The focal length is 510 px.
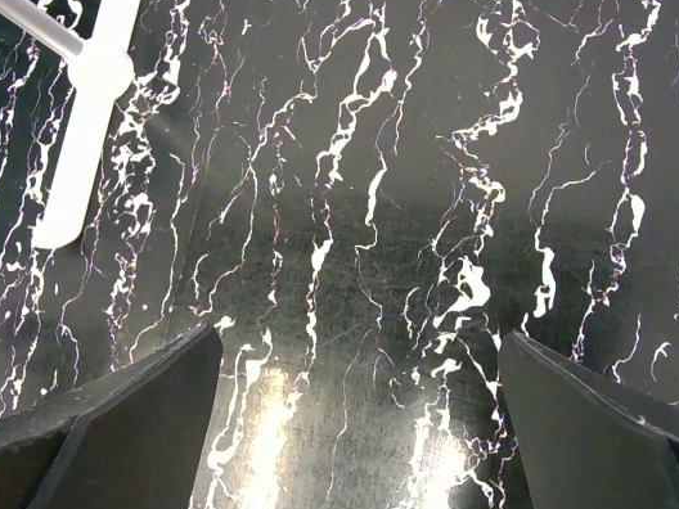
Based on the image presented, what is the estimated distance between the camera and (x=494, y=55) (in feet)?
1.375

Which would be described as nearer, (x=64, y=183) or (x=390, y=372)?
(x=390, y=372)

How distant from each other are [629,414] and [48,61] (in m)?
0.650

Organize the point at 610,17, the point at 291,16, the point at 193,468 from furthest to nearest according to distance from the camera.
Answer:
the point at 291,16 → the point at 610,17 → the point at 193,468

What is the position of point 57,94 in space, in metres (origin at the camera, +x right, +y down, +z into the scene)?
(-0.298, -0.169, 0.549)

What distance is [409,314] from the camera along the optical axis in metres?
0.389

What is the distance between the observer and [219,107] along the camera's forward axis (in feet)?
1.592

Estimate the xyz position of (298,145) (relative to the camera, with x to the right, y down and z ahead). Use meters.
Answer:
(-0.035, -0.095, 0.451)

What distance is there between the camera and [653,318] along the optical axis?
33.9cm

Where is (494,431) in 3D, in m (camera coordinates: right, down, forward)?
(0.111, 0.127, 0.351)

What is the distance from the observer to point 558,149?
15.18 inches

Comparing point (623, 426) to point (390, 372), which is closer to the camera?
point (623, 426)

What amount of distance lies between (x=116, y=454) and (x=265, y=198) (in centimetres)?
37.1

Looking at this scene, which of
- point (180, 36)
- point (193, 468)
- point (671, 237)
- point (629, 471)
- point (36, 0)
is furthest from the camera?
point (36, 0)

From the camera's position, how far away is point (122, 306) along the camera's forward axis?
464mm

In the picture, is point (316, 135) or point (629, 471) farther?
point (316, 135)

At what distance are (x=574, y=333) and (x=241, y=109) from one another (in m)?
0.346

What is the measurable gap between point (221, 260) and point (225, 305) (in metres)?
0.040

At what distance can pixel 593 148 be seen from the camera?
37.8 cm

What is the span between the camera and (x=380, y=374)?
0.384m

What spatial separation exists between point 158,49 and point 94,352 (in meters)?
0.306

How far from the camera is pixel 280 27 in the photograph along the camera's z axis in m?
0.487

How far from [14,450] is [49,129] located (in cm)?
56.5
